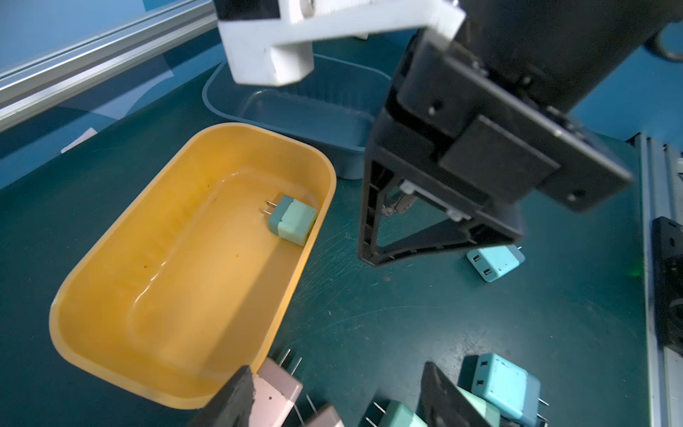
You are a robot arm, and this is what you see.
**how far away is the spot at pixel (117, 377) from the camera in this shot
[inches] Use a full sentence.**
The camera is separated from the spot at pixel (117, 377) by 6.1 in.

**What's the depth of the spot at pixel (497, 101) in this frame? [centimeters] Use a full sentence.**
Along the camera's viewing axis, the spot at pixel (497, 101) is 6.1 cm out.

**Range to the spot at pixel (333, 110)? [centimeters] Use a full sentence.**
From the lens, the spot at pixel (333, 110) is about 37.5 cm away.

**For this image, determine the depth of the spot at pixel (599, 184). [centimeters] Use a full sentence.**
The camera is separated from the spot at pixel (599, 184) by 6.4 cm.

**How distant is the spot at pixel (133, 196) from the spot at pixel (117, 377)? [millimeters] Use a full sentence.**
Measured point to point, the spot at pixel (117, 377) and the spot at pixel (133, 196) are 197 mm apart.

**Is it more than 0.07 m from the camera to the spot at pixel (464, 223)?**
Yes

